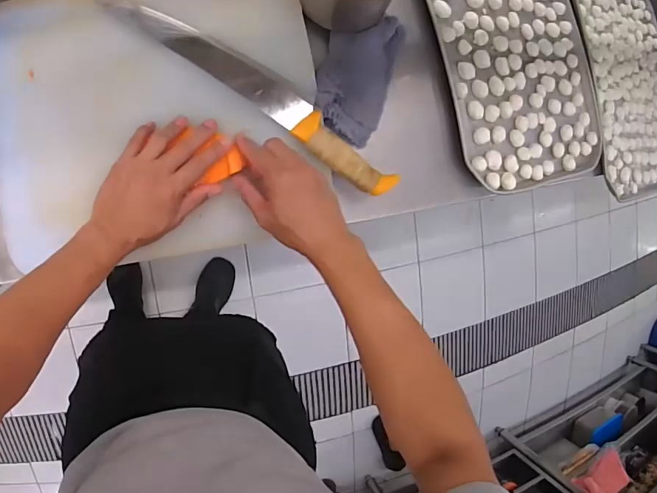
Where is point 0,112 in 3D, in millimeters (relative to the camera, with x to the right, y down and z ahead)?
(-363, -156, 401)

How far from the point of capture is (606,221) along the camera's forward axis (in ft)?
6.238

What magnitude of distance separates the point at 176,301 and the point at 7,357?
3.428 ft

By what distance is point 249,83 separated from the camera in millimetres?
486

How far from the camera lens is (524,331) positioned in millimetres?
1849

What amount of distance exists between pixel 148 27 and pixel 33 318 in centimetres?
34.3

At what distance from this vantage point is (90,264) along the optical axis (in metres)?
0.400

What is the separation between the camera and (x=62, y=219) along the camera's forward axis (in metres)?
0.446

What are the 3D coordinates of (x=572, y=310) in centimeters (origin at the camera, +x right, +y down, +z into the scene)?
(115.6, 29.0, 188.6)

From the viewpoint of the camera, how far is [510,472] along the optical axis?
1.481m

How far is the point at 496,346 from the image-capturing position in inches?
71.47

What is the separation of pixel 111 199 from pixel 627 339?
2504mm

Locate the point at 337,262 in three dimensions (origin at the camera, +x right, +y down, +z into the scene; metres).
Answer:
(0.009, 0.016, 0.446)

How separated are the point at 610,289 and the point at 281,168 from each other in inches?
84.58

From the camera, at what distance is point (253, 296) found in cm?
138.8

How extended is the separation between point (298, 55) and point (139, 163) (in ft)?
0.731

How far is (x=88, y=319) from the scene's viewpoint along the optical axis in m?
1.152
